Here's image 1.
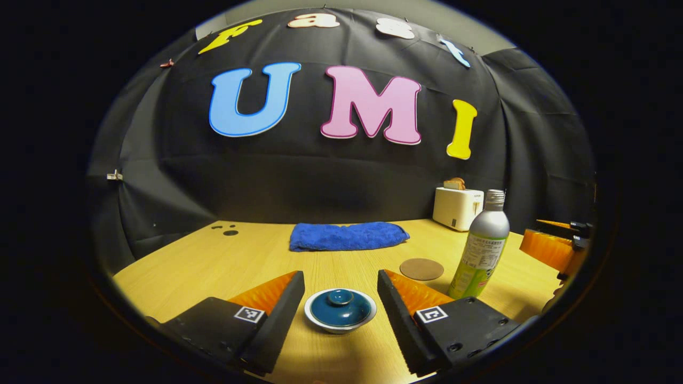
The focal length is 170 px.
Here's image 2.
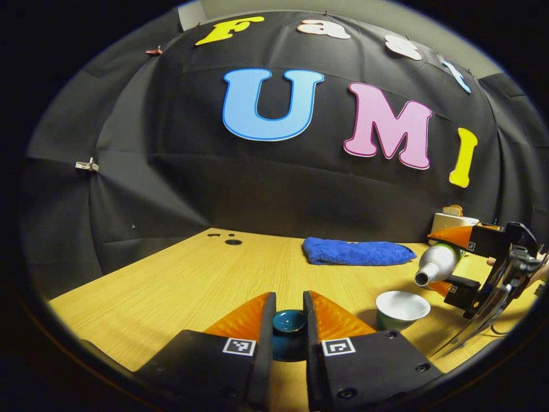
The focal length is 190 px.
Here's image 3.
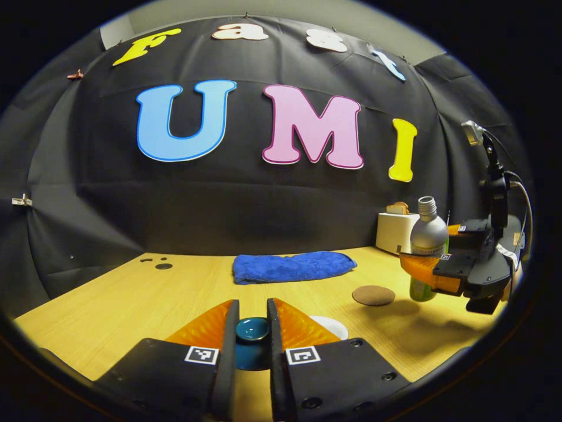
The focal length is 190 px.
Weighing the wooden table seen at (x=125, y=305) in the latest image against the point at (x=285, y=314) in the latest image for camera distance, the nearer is the point at (x=285, y=314) in the latest image.
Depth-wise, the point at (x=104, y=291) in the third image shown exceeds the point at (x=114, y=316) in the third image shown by 2.5 in.
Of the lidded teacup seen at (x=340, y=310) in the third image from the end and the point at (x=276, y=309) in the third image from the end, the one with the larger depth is the lidded teacup seen at (x=340, y=310) in the third image from the end.
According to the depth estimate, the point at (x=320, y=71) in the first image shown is 17.3 in from the camera.
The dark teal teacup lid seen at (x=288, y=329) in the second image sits 3.5 in from the camera.
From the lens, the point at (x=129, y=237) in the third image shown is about 19.6 in away.
